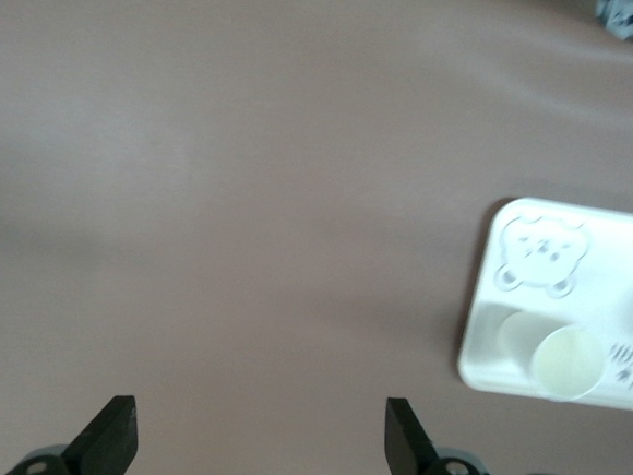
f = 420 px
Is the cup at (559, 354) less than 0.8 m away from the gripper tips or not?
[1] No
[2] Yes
2
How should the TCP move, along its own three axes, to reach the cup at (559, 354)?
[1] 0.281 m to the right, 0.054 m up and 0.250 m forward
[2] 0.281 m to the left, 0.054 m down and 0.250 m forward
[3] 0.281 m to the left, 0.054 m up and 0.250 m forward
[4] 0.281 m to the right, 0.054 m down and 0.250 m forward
4
